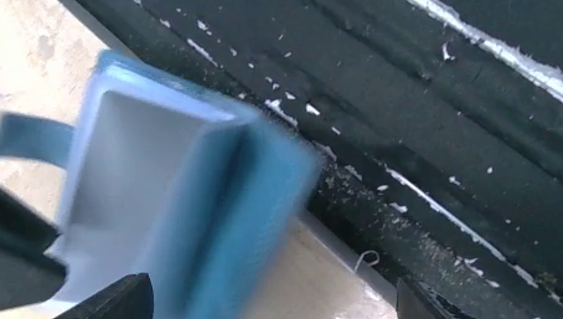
Estimate depth: the spot at x=473, y=89.
(a) 17 centimetres
(b) 33 centimetres
-> (a) 17 centimetres
Checking: how far is the spot at x=538, y=137 from my camera right now?
(a) 34 centimetres
(b) 16 centimetres
(c) 147 centimetres
(d) 71 centimetres
-> (b) 16 centimetres
What is the distance between the camera and the spot at x=270, y=72?
(a) 36 centimetres
(b) 21 centimetres
-> (b) 21 centimetres
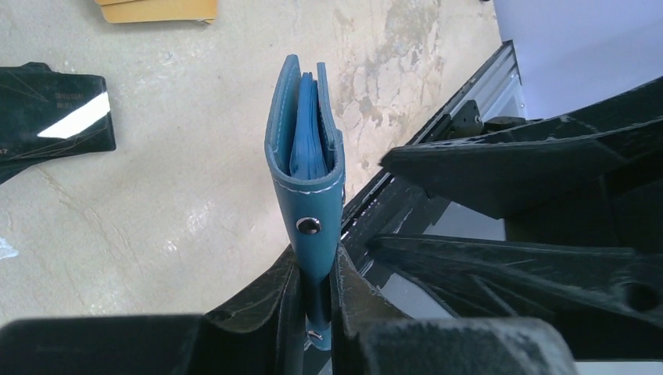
Estimate depth: the spot at x=513, y=41.
(a) 67 centimetres
(b) 33 centimetres
-> (a) 67 centimetres
Checking: how far is the spot at x=641, y=229 from my camera right now?
(a) 22 centimetres
(b) 12 centimetres
(c) 7 centimetres
(d) 39 centimetres
-> (b) 12 centimetres
What is the distance between the camera and the spot at x=39, y=100?
(a) 22 centimetres
(b) 41 centimetres
-> (a) 22 centimetres
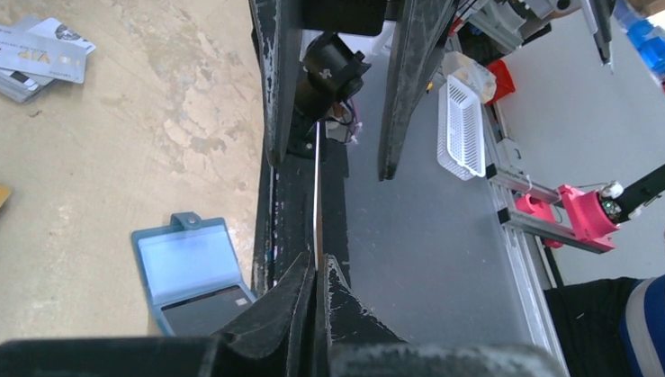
Estimate depth: the spot at x=72, y=32.
(a) 94 centimetres
(b) 45 centimetres
-> (b) 45 centimetres
Checking: how far is the spot at x=429, y=229 from my camera right now?
(a) 121 centimetres
(b) 37 centimetres
(c) 67 centimetres
-> (c) 67 centimetres
What is the distance between the camera and the spot at x=634, y=151?
(a) 204 centimetres
(b) 364 centimetres
-> (a) 204 centimetres
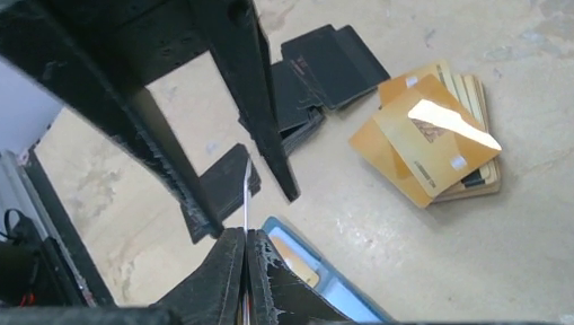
Estimate depth: the spot at x=215, y=33.
(a) 26 centimetres
(b) 43 centimetres
(c) 10 centimetres
(d) 16 centimetres
-> (d) 16 centimetres
Checking: how far is the spot at x=102, y=63 from my camera right now?
(a) 26 centimetres
(b) 16 centimetres
-> (b) 16 centimetres
What is the distance between the camera and the spot at x=404, y=295?
(a) 15 centimetres
(b) 71 centimetres
(c) 33 centimetres
-> (c) 33 centimetres
